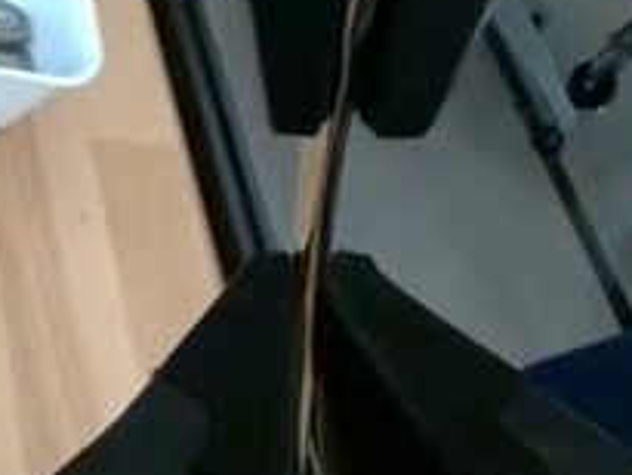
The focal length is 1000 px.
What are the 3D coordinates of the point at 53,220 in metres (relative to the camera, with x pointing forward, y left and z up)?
(0.343, 0.092, 0.006)

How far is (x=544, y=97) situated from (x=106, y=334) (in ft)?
6.526

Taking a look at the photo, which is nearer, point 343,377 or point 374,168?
point 343,377

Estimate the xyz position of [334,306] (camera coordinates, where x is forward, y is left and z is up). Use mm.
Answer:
(91, -1, -6)

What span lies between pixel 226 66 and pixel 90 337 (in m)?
0.156

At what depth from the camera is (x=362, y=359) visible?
0.082m

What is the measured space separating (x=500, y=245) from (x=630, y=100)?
86.6 centimetres

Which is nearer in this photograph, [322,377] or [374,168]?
[322,377]

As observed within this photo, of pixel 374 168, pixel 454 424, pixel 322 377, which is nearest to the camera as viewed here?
pixel 454 424

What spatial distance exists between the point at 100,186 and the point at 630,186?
7.021 feet

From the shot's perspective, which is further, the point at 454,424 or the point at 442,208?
the point at 442,208

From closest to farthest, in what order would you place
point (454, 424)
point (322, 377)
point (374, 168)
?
point (454, 424) → point (322, 377) → point (374, 168)

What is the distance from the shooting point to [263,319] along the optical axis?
0.086 meters

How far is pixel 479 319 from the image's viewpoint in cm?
177.4

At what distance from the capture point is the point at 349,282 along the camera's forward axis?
0.096 metres

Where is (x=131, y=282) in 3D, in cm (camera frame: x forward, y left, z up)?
(35.2, 6.6, -1.6)

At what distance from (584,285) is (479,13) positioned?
6.626ft

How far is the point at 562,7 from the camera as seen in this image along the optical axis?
2.468 m

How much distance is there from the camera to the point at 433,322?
0.286 feet

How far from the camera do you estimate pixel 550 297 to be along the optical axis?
1.939 m

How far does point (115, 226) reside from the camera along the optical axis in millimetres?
359

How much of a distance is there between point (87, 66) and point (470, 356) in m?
0.264

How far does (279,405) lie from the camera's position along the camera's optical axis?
7.1 cm
